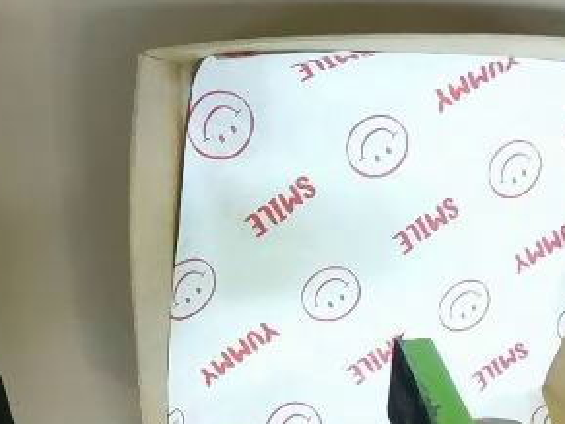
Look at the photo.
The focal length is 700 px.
Q: Distance from camera: which is greater, the empty lined box located at <406, 236> or the surface at <16, 24>? Answer in a sentence.
A: Measured from the camera, the farther of the empty lined box located at <406, 236> and the surface at <16, 24> is the empty lined box located at <406, 236>.
Q: Distance from camera: which is greater, the surface at <272, 393> or the surface at <101, 195>? Answer in a sentence.
A: Measured from the camera, the farther of the surface at <272, 393> and the surface at <101, 195> is the surface at <272, 393>.
Q: Could you estimate how far the surface at <253, 370> is from the camera? Answer in a sentence.
A: The estimated depth of the surface at <253, 370> from the camera is 206 millimetres.
Q: From the camera, how far is the surface at <183, 222>? Answer in a sentence.
A: The distance between the lens and the surface at <183, 222> is 184 millimetres.
Q: Checking: how far is the surface at <101, 195> from the empty lined box located at <406, 236>? Answer in a sentence.
A: The empty lined box located at <406, 236> lies at a distance from the surface at <101, 195> of about 86 millimetres.
Q: How far away from the viewer does the surface at <531, 86> sit? Answer in a sentence.
A: The surface at <531, 86> lies at roughly 189 millimetres from the camera.
Q: Quick sanity check: the surface at <212, 413> more than 500 millimetres out from the camera? Return a boolean.
A: False
Q: distance from the surface at <212, 413> to the surface at <253, 370>? Answer in a sentence.
A: The straight-line distance between the surface at <212, 413> and the surface at <253, 370> is 19 millimetres.
